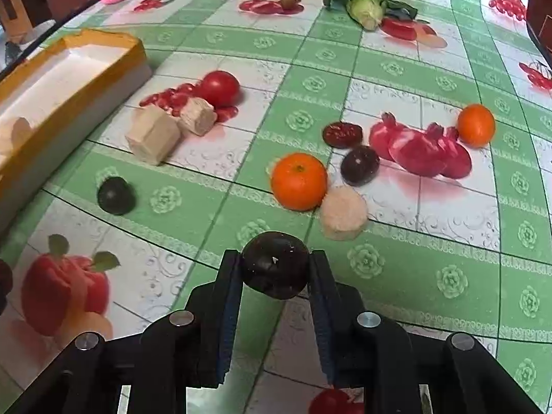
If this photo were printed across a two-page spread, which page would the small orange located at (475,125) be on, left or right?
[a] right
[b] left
a
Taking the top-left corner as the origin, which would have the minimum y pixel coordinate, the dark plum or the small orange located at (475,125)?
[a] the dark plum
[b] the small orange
b
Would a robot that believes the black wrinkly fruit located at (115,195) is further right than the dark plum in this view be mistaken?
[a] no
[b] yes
b
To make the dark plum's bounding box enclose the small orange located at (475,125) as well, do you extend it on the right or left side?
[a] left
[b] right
b
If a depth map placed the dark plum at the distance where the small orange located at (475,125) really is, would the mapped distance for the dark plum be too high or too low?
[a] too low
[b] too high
b
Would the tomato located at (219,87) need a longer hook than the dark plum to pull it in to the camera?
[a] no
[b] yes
b
